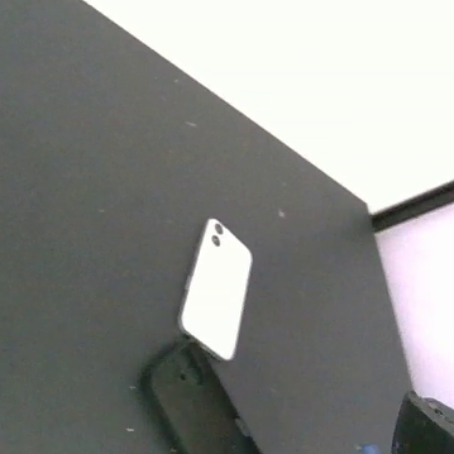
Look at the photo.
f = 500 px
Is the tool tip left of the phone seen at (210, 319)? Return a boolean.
True
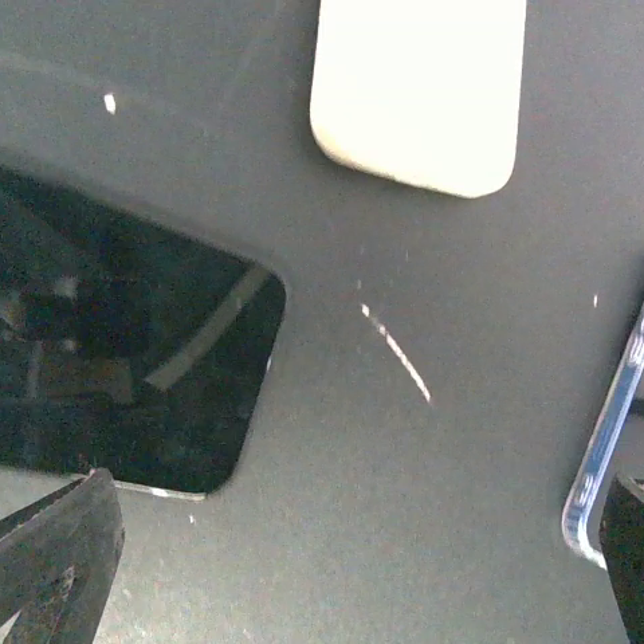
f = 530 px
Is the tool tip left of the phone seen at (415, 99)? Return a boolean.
True
